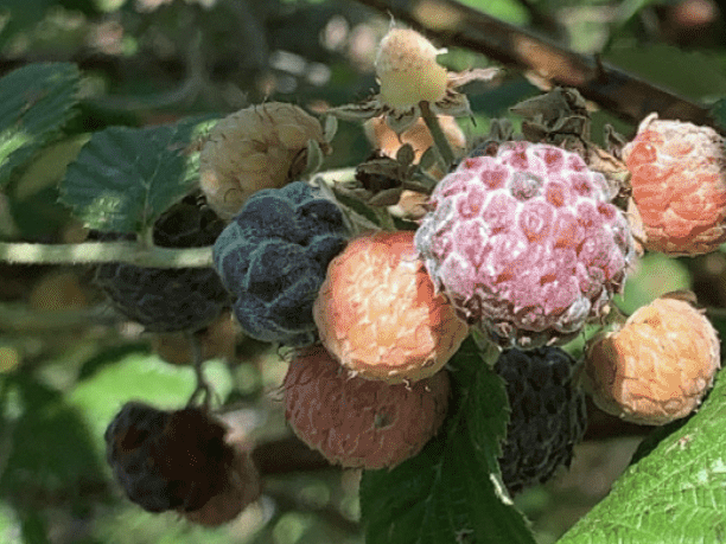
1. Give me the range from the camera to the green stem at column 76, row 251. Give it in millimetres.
116
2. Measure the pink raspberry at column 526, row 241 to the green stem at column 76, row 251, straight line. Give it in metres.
0.037
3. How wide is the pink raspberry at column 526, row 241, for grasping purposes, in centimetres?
1.2
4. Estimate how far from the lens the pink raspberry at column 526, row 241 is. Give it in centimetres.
9.6
